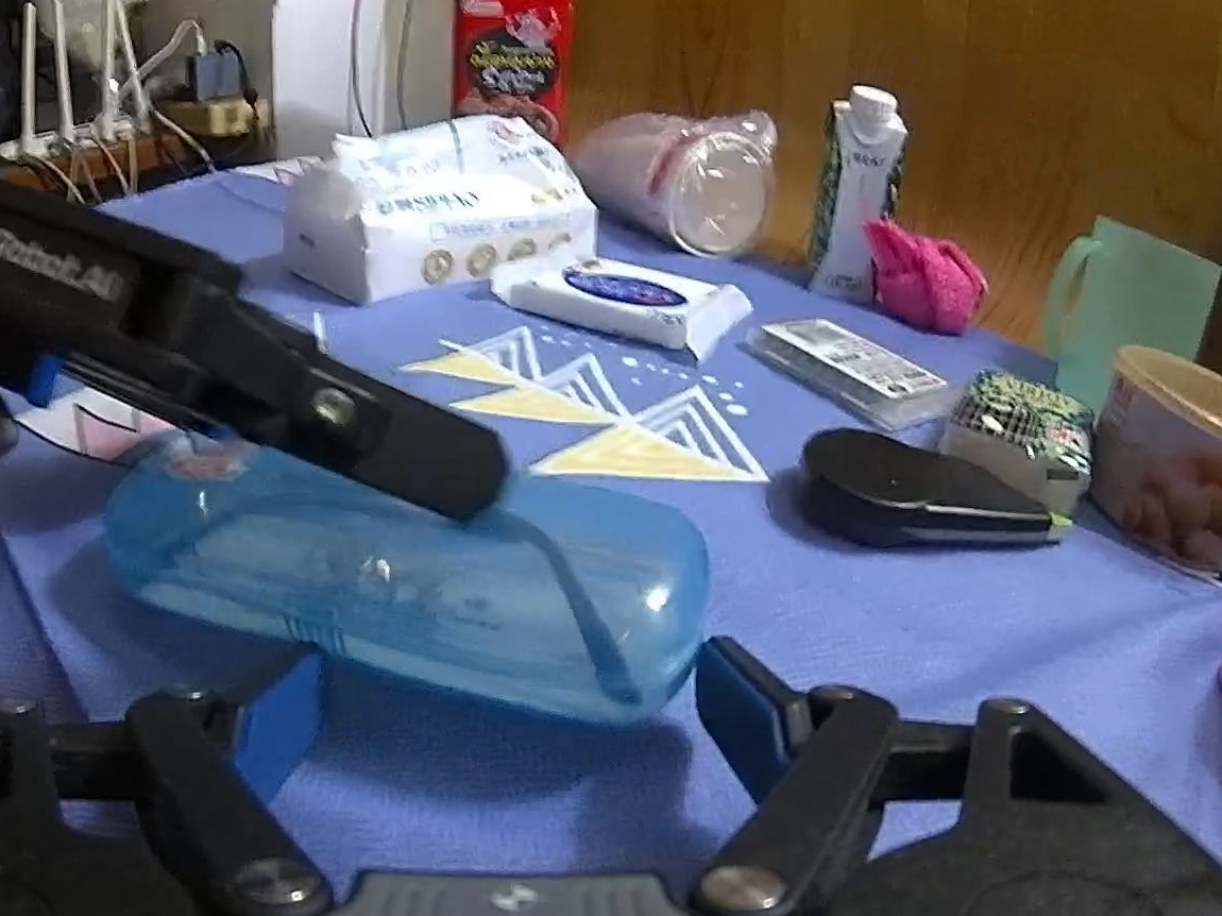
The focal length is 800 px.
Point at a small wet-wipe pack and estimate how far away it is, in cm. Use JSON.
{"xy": [622, 300], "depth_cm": 33.9}
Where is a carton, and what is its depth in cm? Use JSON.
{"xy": [855, 193], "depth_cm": 41.4}
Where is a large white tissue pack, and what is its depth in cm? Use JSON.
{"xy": [441, 204], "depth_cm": 35.8}
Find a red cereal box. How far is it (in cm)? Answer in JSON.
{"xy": [510, 45], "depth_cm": 52.2}
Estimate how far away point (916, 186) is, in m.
0.47
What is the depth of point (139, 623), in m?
0.17
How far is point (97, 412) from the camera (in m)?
0.26
